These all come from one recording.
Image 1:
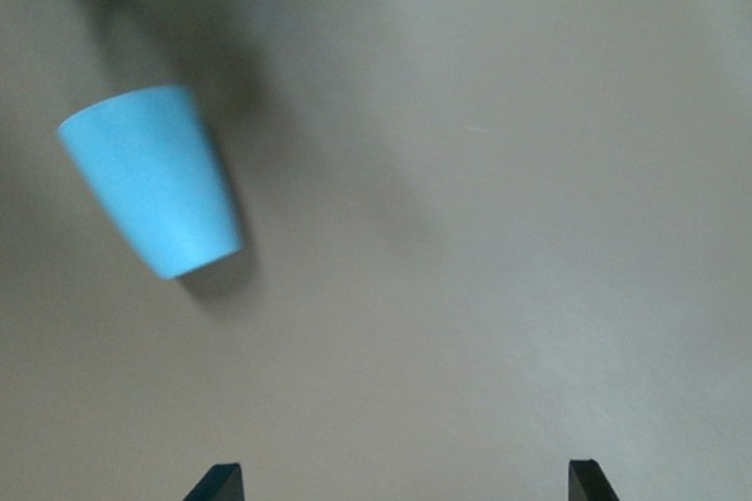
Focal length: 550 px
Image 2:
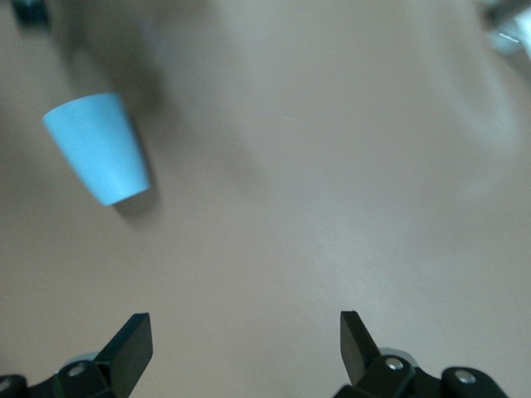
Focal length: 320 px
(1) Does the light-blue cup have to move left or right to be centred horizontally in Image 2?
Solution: Right
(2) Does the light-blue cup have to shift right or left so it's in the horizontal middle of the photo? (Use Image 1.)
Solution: Right
